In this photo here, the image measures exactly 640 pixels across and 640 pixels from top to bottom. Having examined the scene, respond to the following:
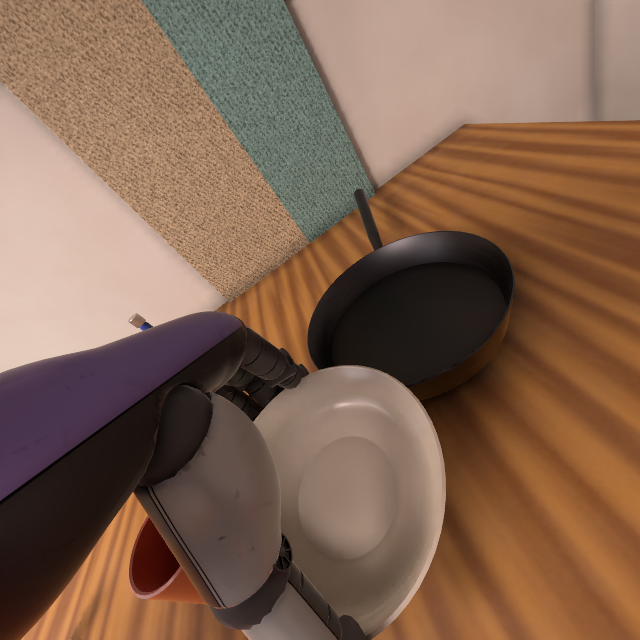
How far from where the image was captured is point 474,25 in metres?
0.636

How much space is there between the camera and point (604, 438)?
0.230 metres

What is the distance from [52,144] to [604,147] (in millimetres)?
904

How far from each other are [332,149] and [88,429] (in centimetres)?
71.6

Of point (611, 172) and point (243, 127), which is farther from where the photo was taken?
point (243, 127)

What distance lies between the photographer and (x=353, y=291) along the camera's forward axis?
49.8cm

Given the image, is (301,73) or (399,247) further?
(301,73)

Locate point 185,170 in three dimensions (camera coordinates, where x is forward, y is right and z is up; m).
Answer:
(0.613, -0.272, 0.302)

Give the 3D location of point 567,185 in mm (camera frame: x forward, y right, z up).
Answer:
(421, 343, 187)

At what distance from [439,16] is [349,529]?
2.917 ft

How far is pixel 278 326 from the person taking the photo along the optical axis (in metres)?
0.585

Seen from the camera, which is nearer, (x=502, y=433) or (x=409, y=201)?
(x=502, y=433)

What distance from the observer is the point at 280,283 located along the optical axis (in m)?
0.703

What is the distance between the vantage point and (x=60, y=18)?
468 millimetres

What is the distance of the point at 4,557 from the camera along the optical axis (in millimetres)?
62

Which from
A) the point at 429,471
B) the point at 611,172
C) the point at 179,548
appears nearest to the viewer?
the point at 179,548

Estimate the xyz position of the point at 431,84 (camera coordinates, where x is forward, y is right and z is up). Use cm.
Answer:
(67.1, 24.7, 52.1)

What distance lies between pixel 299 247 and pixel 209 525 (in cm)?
69.8

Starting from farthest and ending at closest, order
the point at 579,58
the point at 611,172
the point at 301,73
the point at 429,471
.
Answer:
the point at 579,58, the point at 301,73, the point at 611,172, the point at 429,471

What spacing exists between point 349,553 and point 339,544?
1.0 cm

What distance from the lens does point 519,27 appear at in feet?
2.167

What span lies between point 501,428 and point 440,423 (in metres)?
0.053

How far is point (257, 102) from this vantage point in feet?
1.929
